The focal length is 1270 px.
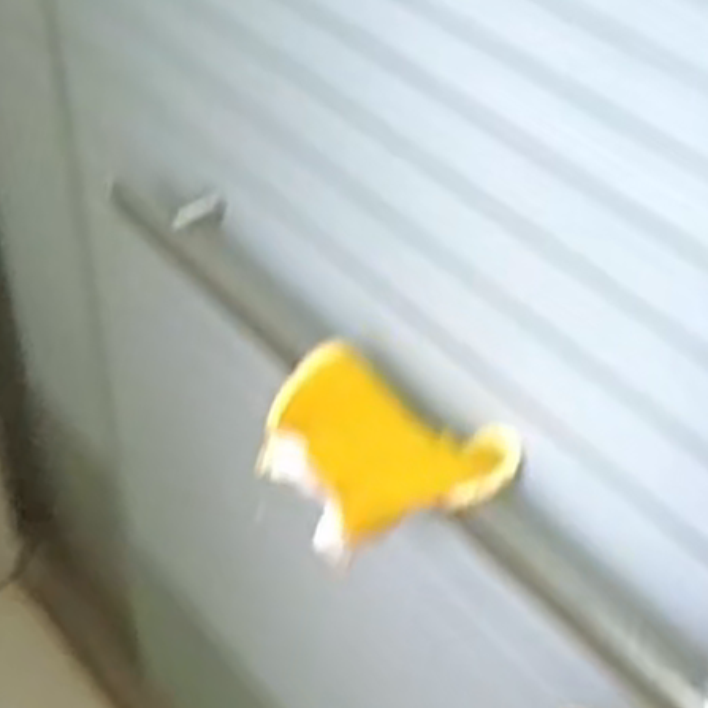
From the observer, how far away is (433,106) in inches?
25.05

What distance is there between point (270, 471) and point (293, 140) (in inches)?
7.40

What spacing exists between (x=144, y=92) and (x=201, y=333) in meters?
0.339

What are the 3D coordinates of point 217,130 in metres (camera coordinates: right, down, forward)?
(-0.085, -0.139, 0.778)

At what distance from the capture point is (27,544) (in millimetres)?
1628

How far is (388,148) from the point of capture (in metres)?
0.669

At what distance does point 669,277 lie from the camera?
0.555 m

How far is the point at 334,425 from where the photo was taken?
0.679m

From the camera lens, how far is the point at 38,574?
5.275 ft

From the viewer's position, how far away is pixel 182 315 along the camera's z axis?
1115 mm

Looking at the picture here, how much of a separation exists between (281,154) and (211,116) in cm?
6.3

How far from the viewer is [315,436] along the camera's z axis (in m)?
0.682

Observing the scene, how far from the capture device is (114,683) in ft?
4.876

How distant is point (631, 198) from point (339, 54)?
191 mm

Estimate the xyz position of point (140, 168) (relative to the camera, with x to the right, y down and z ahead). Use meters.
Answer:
(-0.148, -0.129, 0.872)

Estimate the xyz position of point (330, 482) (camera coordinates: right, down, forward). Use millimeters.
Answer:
(-12, 67, 679)
